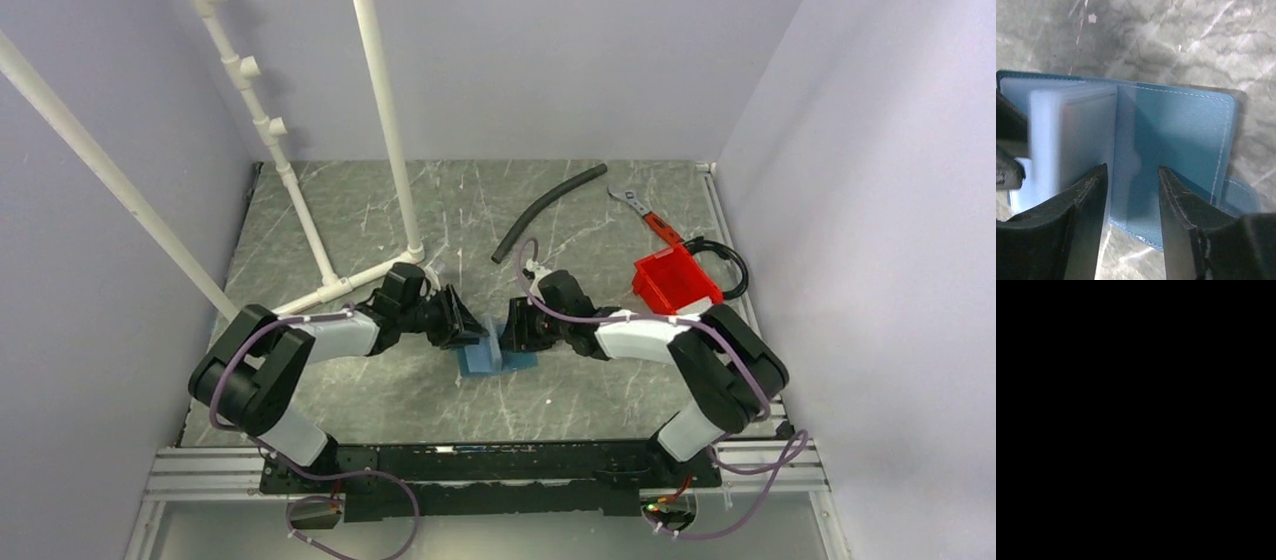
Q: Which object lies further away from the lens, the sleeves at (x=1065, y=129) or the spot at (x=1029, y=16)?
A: the spot at (x=1029, y=16)
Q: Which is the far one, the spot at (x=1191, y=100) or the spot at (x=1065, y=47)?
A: the spot at (x=1065, y=47)
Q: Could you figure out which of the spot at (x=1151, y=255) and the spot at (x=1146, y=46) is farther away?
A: the spot at (x=1151, y=255)
